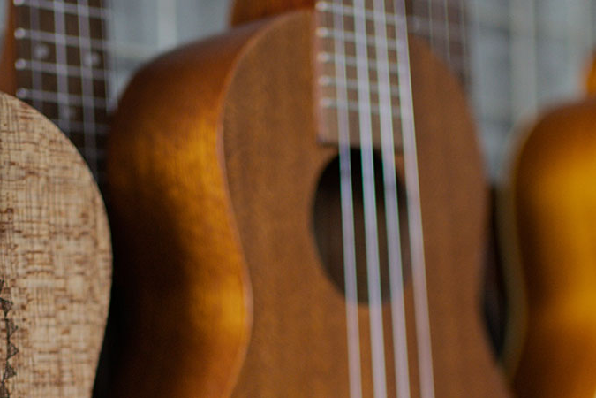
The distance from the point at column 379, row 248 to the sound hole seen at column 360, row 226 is 1.2 cm.
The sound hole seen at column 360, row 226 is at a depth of 58.8 cm.
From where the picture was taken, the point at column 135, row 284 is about 55.1 cm away.
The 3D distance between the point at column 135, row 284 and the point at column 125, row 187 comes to 3.6 cm.
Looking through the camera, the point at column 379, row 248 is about 58.2 cm away.
